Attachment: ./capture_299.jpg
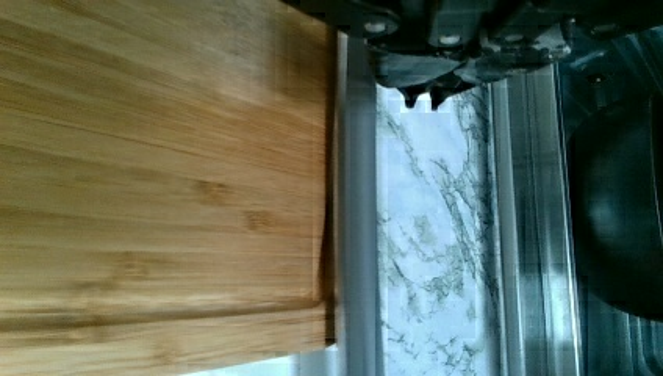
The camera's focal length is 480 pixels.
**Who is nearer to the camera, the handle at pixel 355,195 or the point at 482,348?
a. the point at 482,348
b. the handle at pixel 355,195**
b. the handle at pixel 355,195

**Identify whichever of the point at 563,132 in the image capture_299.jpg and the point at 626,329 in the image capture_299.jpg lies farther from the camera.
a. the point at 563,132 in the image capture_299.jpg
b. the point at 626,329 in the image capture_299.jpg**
b. the point at 626,329 in the image capture_299.jpg

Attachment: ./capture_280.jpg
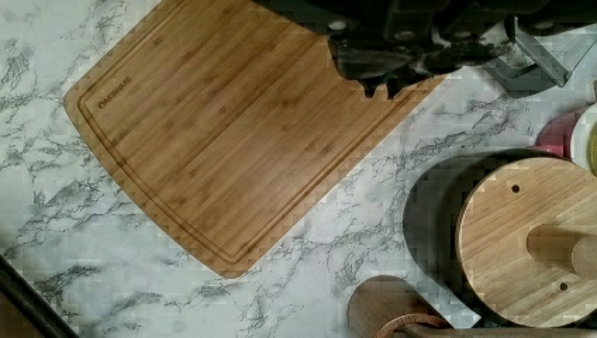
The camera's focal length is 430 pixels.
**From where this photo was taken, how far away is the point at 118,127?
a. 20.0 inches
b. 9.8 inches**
a. 20.0 inches

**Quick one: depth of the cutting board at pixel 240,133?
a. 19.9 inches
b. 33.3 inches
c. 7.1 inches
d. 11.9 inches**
a. 19.9 inches

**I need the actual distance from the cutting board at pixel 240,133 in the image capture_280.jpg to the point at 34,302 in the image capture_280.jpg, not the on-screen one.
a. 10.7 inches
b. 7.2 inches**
a. 10.7 inches

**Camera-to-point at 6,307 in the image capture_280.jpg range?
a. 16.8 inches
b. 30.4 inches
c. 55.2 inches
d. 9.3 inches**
a. 16.8 inches

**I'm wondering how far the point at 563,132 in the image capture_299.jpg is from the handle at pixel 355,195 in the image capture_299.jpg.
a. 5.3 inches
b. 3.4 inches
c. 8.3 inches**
c. 8.3 inches

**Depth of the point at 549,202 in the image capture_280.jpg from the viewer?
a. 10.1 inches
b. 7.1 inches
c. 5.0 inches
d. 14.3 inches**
d. 14.3 inches

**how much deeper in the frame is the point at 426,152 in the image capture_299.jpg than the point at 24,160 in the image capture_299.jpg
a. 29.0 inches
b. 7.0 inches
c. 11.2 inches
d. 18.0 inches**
b. 7.0 inches

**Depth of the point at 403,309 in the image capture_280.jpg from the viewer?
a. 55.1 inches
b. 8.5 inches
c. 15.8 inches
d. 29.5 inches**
c. 15.8 inches

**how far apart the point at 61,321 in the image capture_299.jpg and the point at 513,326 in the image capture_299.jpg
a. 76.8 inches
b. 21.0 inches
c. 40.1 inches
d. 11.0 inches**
d. 11.0 inches

